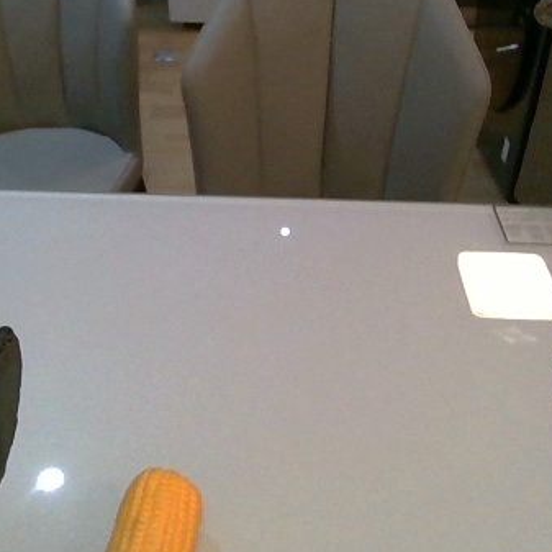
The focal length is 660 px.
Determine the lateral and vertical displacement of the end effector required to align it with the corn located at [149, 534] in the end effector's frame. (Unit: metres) Left: 0.057 metres / down: 0.281 metres
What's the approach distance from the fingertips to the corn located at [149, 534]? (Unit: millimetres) Roughly 154 millimetres
